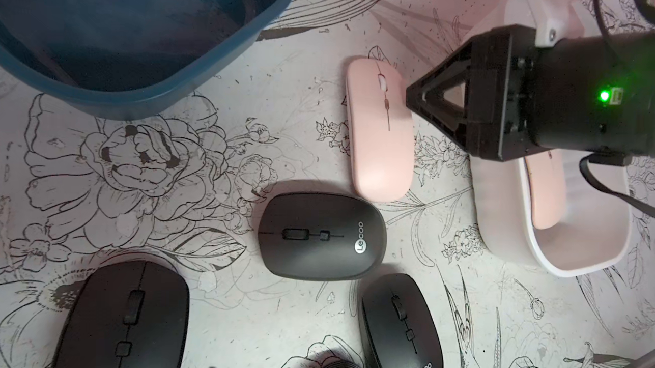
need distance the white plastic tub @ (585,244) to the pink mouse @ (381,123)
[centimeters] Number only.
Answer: 24.7
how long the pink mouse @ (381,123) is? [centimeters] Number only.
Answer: 11.4
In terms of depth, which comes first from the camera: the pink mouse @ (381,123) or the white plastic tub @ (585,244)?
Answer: pink mouse
